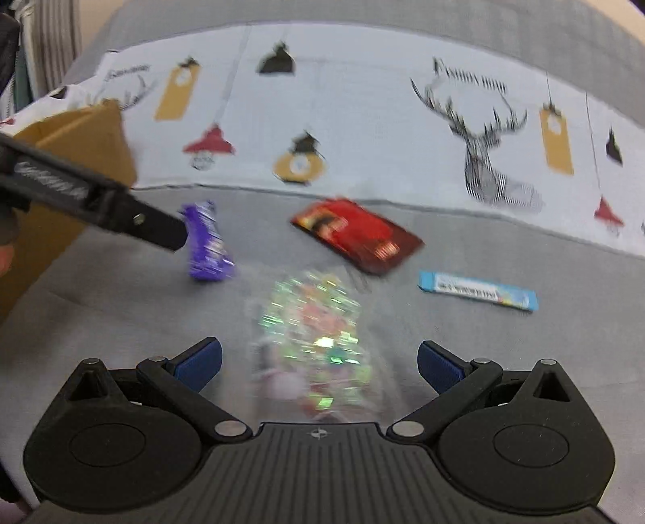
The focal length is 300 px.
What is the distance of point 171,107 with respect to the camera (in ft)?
1.267

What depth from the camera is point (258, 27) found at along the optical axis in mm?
370

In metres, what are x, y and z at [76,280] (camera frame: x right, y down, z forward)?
(-0.242, 0.008, 0.223)

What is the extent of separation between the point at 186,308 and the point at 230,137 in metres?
0.264

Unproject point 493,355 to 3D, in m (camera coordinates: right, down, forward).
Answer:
(0.120, 0.058, 0.181)

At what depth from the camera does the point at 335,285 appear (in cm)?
22.8

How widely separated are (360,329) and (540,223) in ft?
0.954

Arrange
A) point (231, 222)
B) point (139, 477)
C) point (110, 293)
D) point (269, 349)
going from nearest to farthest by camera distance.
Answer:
point (139, 477) → point (269, 349) → point (110, 293) → point (231, 222)

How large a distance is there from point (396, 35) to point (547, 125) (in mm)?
280

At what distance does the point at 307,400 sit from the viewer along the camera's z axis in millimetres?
161

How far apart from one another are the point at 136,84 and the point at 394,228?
0.521 m

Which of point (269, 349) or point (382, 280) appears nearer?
point (269, 349)

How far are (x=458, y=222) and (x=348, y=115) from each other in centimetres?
20.0

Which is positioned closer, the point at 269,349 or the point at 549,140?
the point at 269,349

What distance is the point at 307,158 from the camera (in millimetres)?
350

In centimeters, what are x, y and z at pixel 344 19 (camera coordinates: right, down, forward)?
(3.5, -40.9, 35.7)

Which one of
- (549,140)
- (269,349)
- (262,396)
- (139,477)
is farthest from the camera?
(549,140)

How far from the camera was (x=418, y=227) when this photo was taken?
0.950ft

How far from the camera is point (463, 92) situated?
351mm

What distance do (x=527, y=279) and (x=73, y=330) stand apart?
1.322 ft

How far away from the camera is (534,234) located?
0.948 ft

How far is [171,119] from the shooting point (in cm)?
38.4

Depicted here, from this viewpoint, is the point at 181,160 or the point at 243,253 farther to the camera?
the point at 181,160
